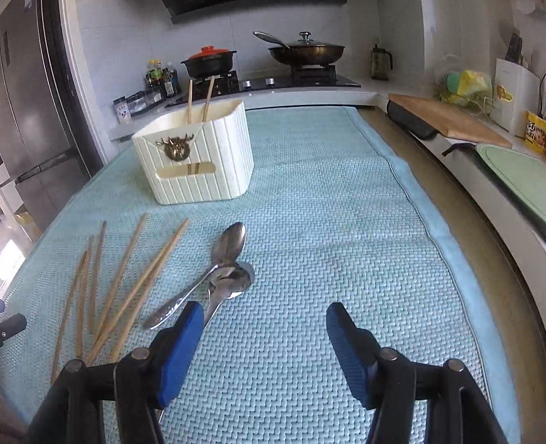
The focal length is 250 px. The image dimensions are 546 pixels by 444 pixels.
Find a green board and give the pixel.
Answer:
(535,180)

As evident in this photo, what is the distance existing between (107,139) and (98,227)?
0.674 m

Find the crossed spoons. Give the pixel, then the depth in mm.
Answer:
(228, 259), 264 mm

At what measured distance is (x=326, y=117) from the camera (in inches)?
25.51

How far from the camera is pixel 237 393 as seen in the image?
0.516 ft

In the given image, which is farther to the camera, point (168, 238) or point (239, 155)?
point (239, 155)

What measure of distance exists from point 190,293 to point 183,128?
8.15 inches

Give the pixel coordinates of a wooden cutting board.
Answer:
[447,118]

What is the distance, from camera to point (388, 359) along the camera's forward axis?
0.067m

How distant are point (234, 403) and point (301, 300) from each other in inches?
4.47

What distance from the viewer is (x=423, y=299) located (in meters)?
0.202

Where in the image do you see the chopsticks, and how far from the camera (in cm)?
(116, 282), 25.6 cm

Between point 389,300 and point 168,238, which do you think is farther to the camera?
point 168,238

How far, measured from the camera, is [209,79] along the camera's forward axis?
93.5 cm

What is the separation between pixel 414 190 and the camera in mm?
344

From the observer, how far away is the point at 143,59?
38.33 inches

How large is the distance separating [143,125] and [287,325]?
2.979ft

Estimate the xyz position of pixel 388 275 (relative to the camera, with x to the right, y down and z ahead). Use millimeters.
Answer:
(121, 54, 231)

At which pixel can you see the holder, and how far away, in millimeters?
(196, 160), 322 millimeters

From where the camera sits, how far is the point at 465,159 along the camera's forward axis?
29.6 cm

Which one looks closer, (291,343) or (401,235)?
(291,343)

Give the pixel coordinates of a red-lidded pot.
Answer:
[208, 60]

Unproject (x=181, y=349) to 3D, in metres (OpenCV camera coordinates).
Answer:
(-0.035, 0.049, 0.080)
